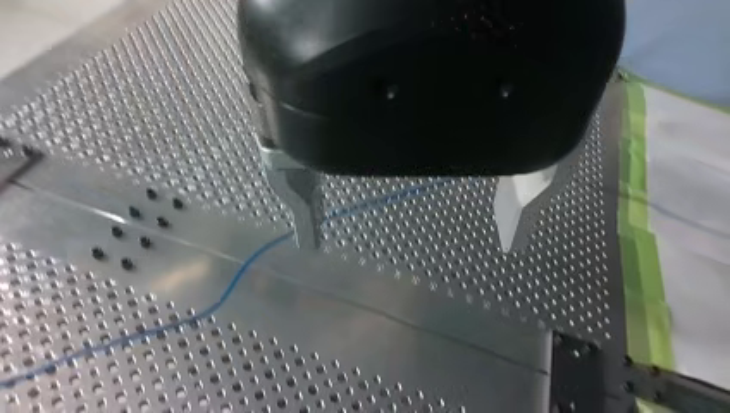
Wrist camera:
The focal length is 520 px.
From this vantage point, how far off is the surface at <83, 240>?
Roughly 505 mm

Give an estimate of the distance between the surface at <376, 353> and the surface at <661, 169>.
Roughly 575 mm

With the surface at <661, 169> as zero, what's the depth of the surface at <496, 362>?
Roughly -293 mm

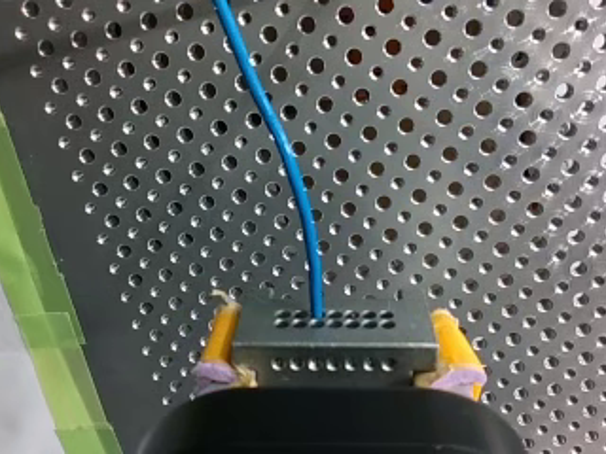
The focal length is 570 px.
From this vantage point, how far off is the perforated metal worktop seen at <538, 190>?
Roughly 305 mm

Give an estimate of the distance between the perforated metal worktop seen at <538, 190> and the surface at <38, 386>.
Roughly 350 mm

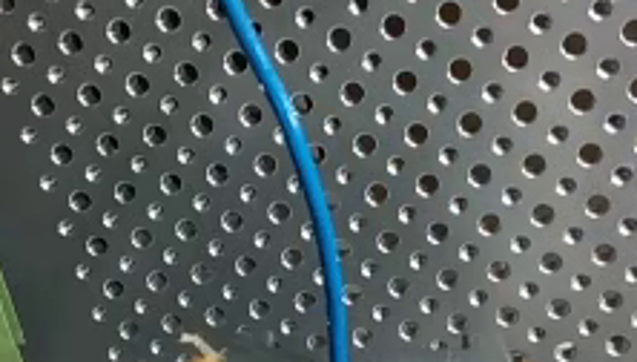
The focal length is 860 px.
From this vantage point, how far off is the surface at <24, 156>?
Roughly 355 mm

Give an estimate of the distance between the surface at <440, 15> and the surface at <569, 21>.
Roughly 44 mm

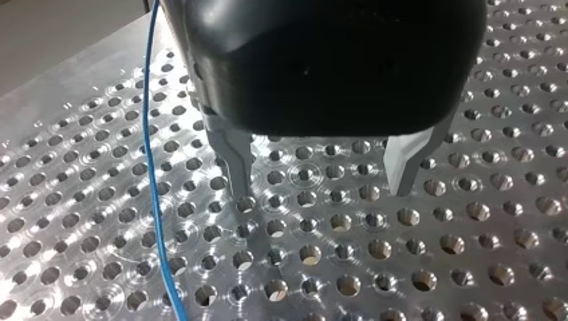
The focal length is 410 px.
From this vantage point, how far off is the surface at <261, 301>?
Roughly 158 mm

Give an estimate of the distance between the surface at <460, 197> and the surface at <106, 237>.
Roughly 158 mm

